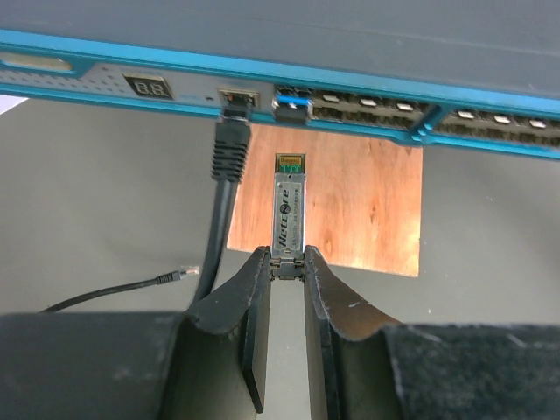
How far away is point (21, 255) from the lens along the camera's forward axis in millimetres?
371

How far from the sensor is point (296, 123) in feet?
0.416

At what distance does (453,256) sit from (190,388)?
0.433m

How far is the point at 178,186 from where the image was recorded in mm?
405

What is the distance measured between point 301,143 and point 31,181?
0.320m

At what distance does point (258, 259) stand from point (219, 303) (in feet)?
0.130

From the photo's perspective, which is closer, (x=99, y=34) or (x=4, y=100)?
(x=99, y=34)

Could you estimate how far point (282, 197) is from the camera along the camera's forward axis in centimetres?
14.4

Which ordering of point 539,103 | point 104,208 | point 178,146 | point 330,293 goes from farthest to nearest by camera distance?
1. point 178,146
2. point 104,208
3. point 539,103
4. point 330,293

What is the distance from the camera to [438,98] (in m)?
0.115

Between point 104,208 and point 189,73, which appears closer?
point 189,73

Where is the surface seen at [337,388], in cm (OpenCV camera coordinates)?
(0.9, 3.0, 5.7)

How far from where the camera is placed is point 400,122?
14.6 centimetres

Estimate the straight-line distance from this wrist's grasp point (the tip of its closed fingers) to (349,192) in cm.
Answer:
27.6

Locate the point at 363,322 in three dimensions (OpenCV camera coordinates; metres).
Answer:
(0.017, 0.024, 0.072)

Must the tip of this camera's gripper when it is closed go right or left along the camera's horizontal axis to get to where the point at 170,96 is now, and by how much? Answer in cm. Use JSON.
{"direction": "left", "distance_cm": 4.8}

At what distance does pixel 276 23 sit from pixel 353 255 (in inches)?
12.24

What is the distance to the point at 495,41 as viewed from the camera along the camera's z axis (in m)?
0.119

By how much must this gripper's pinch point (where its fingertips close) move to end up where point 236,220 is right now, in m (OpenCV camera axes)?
(-0.056, -0.007, 0.244)

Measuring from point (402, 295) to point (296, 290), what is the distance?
124mm

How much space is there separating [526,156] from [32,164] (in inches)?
18.70

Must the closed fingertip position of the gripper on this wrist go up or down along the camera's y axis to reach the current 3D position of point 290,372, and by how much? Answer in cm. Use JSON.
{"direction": "down", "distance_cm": 15.4}

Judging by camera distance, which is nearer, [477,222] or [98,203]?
[98,203]

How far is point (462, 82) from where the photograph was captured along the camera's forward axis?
0.115 m

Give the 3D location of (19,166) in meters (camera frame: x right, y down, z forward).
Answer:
(-0.310, -0.051, 0.396)

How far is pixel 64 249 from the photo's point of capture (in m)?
0.377

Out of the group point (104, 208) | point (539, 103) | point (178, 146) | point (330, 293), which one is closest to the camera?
point (330, 293)
